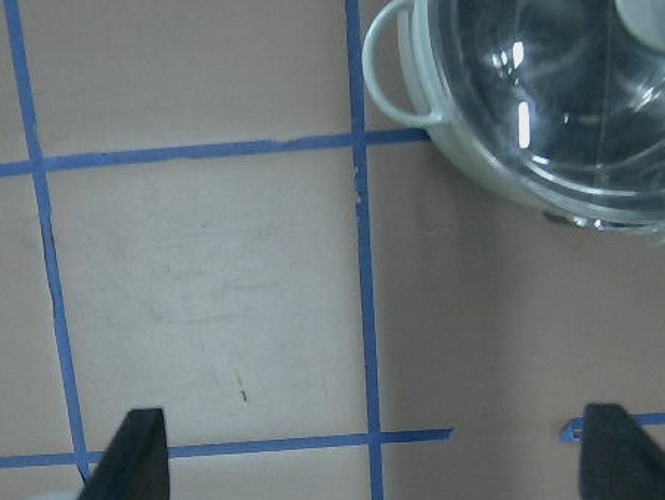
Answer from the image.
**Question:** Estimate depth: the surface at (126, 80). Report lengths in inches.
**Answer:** 19.1 inches

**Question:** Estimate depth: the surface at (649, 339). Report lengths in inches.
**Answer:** 20.8 inches

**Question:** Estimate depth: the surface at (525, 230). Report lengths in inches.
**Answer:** 20.1 inches

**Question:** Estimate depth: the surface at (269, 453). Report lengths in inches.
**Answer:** 21.6 inches

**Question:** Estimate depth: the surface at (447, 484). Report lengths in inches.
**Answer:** 21.8 inches

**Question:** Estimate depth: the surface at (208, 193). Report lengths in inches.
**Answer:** 19.8 inches

